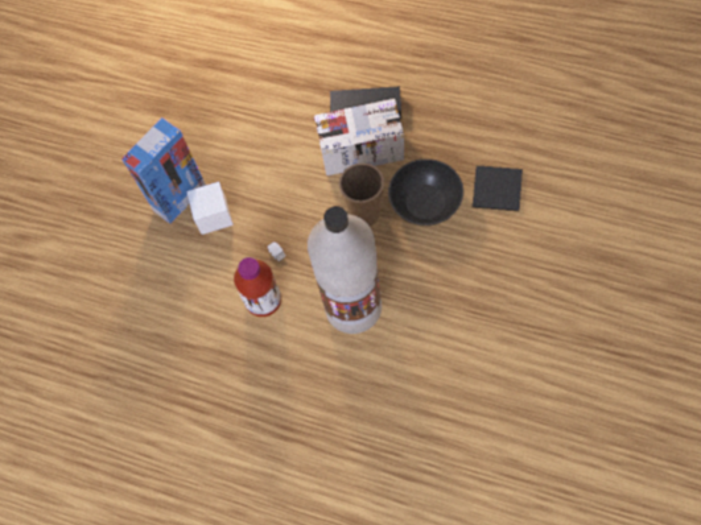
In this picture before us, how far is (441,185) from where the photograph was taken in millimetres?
1412

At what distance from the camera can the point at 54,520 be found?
1.248 m

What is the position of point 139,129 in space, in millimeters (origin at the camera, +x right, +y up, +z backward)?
(-367, 231, -1510)

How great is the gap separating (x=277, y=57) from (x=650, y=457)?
0.899 metres

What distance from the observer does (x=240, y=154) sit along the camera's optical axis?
1474mm

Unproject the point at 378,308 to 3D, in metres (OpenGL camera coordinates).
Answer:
(0.041, -0.068, -1.300)

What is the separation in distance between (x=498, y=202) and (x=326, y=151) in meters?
0.284

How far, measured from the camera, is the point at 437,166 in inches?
55.23

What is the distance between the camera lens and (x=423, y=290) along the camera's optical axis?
1.351 meters

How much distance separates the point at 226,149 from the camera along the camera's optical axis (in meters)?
1.480

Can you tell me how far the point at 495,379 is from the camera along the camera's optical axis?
1286mm

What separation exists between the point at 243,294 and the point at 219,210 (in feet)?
0.561

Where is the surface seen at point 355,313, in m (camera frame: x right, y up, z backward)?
(0.008, -0.073, -1.251)

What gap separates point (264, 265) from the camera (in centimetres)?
127.6

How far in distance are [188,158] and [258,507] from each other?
1.778 ft

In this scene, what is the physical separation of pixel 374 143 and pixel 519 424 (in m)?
0.485

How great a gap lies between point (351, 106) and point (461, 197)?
9.93 inches

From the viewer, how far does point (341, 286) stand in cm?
115.6
